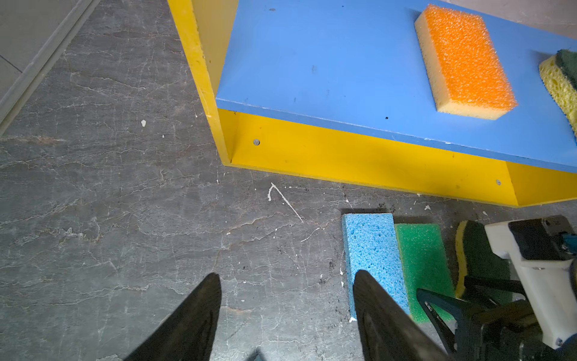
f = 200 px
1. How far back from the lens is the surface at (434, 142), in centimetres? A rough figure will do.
19
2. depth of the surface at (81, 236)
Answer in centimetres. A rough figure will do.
24
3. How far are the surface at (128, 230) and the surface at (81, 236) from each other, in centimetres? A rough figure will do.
5
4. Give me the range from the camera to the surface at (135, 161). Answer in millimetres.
272
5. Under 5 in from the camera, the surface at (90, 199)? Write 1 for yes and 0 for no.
0
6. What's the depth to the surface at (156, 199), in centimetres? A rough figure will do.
26
